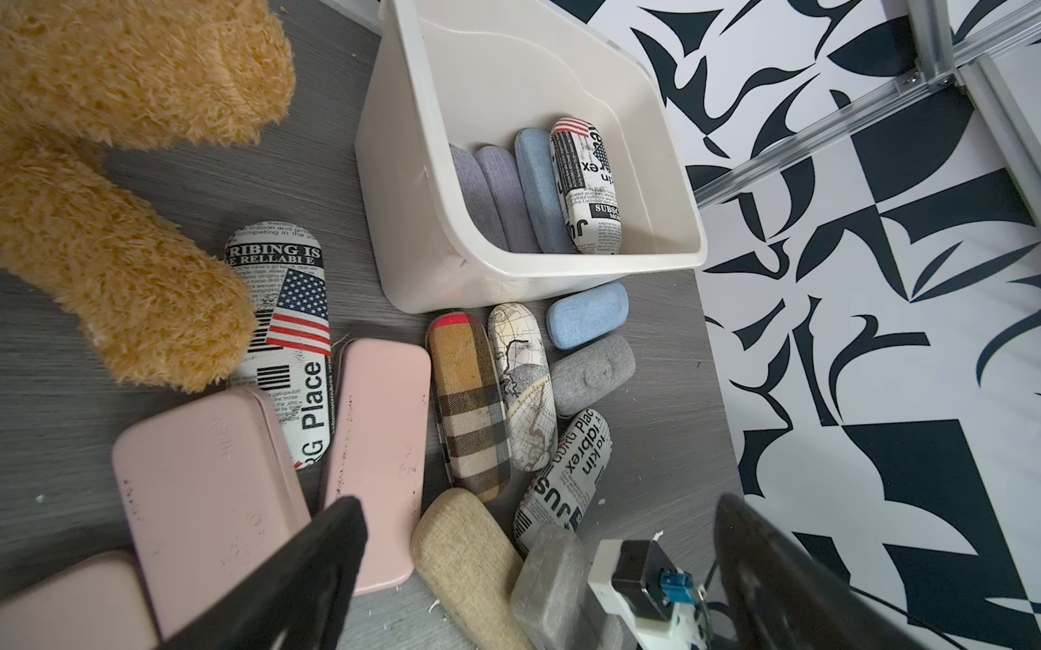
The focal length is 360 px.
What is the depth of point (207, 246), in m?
0.257
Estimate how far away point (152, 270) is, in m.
0.186
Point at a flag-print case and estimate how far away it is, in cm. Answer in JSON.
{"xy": [272, 251], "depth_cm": 25.4}
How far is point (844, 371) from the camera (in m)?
0.637
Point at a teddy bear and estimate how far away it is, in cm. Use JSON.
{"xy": [117, 73], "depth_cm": 16.2}
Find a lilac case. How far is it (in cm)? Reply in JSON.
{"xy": [214, 506], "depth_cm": 19.5}
